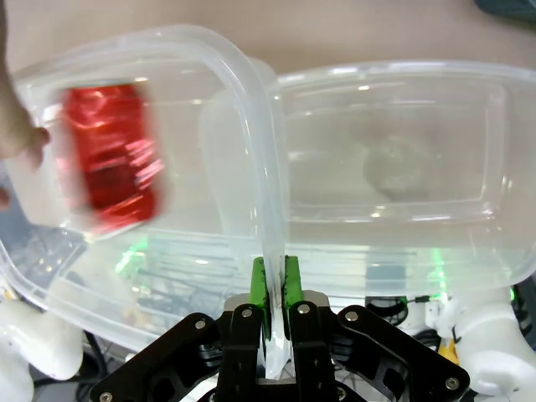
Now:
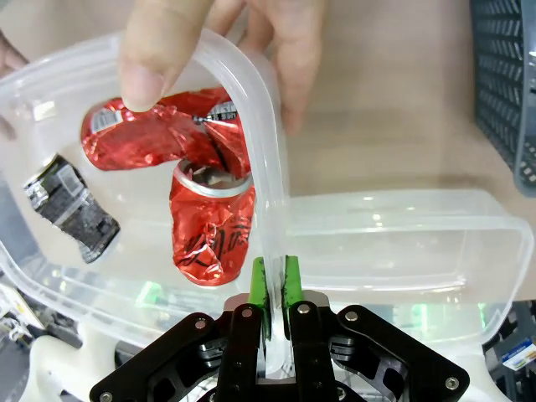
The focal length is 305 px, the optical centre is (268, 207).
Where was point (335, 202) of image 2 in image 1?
[332, 95]
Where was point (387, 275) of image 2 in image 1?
[399, 200]
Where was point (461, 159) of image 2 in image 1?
[468, 44]
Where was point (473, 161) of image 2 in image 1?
[482, 47]
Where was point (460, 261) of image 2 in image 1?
[485, 181]
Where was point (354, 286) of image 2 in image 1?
[360, 218]
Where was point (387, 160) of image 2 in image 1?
[387, 42]
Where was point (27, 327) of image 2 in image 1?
hidden
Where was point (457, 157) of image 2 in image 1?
[464, 41]
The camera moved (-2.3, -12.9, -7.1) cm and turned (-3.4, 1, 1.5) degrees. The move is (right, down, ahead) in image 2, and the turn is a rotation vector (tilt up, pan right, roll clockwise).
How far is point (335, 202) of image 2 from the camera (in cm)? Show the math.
Same point in image 1: (332, 95)
Lens distortion: too large to triangulate
Estimated depth: about 36.3 cm
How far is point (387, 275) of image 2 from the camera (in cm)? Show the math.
Same point in image 1: (399, 200)
Lens distortion: too large to triangulate
Estimated depth: about 40.5 cm
